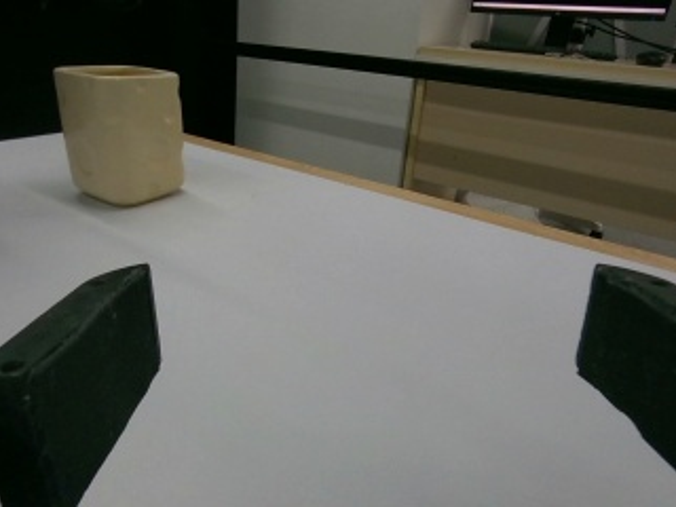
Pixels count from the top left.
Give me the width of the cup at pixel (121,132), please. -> around 98 mm
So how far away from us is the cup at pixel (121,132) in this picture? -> around 373 mm
